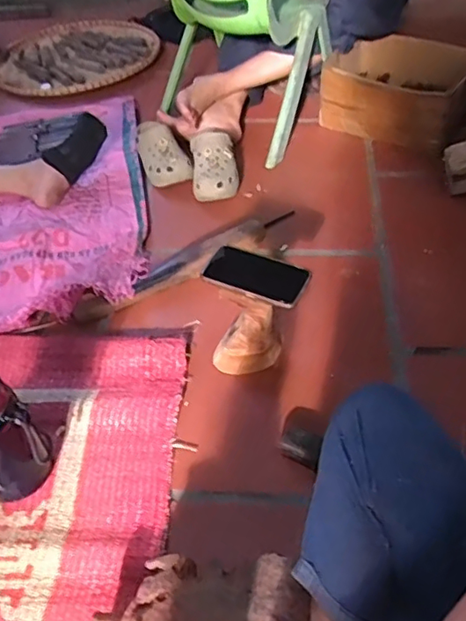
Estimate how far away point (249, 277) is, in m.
0.784
